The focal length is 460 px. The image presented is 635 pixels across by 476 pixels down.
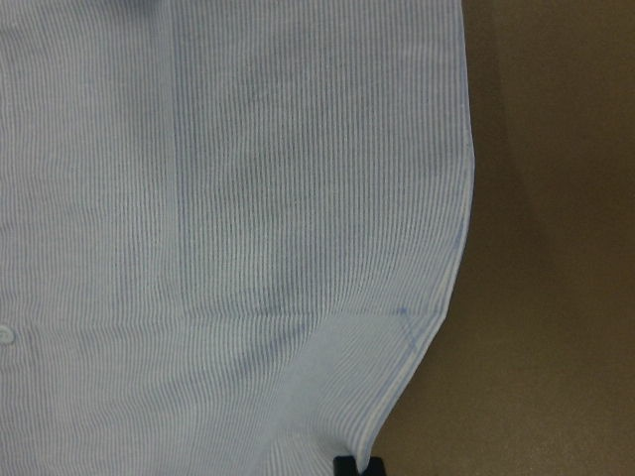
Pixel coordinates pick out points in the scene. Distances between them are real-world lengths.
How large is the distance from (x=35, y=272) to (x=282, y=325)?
15.1 centimetres

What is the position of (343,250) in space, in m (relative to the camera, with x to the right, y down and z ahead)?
(0.013, 0.007, 0.238)

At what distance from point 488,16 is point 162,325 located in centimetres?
23.2

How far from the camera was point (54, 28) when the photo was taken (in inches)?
10.06

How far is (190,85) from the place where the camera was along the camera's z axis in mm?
246

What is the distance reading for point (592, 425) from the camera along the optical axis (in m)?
0.225

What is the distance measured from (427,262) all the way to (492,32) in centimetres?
11.6

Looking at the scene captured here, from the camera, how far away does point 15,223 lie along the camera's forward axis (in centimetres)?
26.8

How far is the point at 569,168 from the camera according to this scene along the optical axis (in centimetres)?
21.9

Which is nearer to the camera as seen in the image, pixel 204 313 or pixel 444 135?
pixel 444 135

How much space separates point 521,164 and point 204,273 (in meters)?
0.171

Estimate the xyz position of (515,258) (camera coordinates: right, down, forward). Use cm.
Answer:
(9.7, 1.1, 22.6)

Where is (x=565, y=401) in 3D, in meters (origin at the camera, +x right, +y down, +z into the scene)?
(0.122, 0.082, 0.227)

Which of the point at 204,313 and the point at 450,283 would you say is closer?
the point at 450,283

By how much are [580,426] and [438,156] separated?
15.2 centimetres

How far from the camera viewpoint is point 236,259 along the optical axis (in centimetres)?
24.6

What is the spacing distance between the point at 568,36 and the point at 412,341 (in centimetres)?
16.1

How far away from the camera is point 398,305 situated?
0.227 meters

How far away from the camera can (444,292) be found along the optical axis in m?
0.225

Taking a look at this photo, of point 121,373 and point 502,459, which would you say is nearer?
point 502,459

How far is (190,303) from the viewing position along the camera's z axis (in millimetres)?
250
